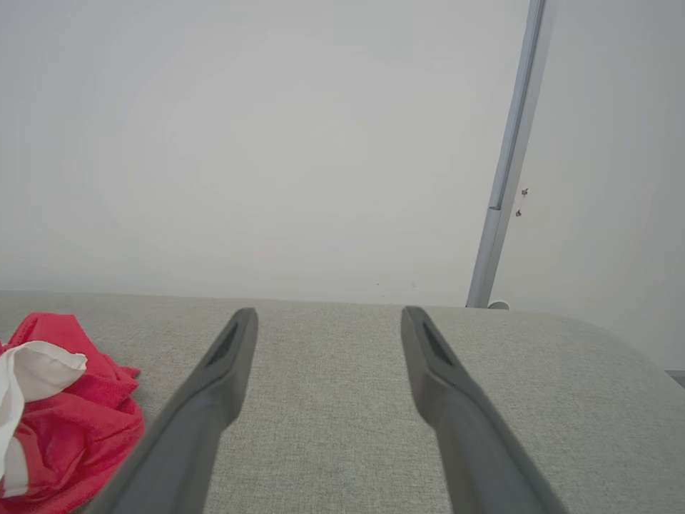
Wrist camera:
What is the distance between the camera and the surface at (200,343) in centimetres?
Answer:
About 36.2 cm from the camera.
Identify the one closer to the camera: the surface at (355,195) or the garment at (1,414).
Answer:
The garment at (1,414) is nearer the lens.
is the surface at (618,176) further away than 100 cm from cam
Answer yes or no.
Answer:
No
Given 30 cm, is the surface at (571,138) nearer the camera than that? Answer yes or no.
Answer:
No
